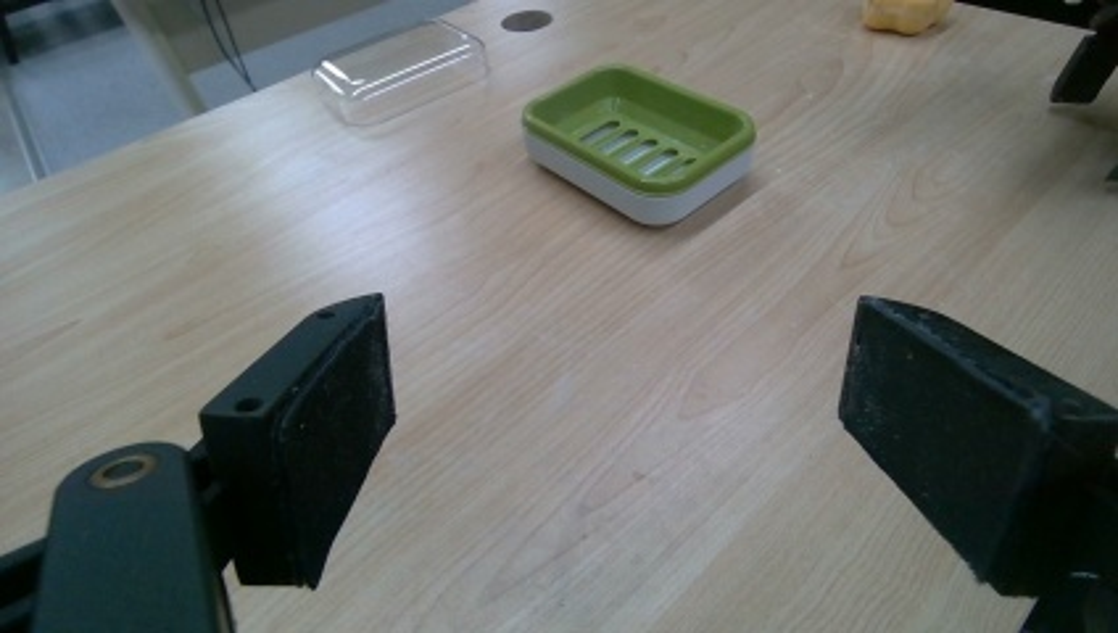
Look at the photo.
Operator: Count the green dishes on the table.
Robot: There is one green dish on the table.
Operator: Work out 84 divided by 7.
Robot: 12
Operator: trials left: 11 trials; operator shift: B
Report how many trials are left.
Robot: 11 trials
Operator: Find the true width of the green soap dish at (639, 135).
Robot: 137 mm
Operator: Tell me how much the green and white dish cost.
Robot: Can't tell from the photo
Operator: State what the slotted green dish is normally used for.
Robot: Holding a bar of soap
